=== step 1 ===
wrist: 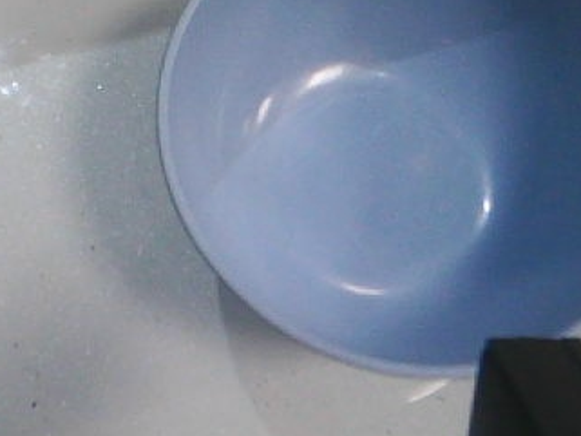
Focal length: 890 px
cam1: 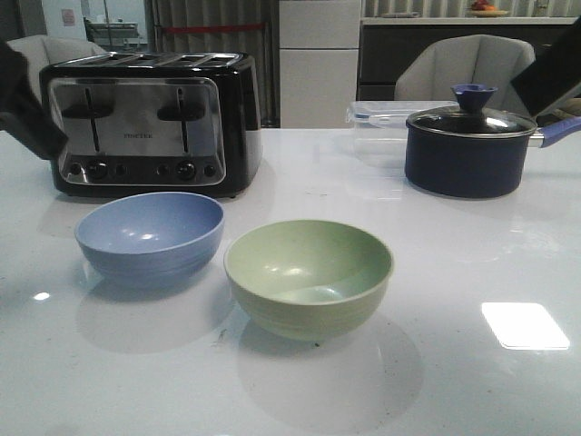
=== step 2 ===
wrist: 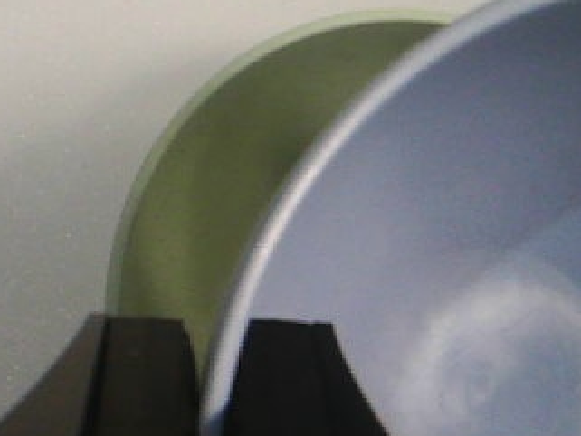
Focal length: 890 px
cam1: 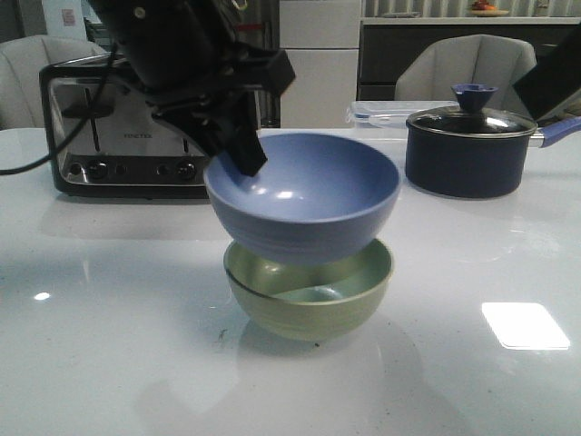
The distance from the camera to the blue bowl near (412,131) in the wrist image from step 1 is 29.0 centimeters.
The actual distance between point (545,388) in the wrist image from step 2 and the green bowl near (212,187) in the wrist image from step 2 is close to 8.7 centimeters.
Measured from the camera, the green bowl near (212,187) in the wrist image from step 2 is 21.3 centimeters away.
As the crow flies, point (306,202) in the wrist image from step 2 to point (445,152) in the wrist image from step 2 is 2.5 centimeters.
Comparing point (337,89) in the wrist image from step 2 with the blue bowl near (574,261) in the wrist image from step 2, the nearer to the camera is the blue bowl near (574,261) in the wrist image from step 2.
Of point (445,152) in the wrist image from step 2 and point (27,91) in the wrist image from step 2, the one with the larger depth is point (27,91) in the wrist image from step 2.
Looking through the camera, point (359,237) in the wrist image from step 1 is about 28.2 centimeters away.
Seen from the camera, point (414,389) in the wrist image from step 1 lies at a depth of 27.1 centimeters.
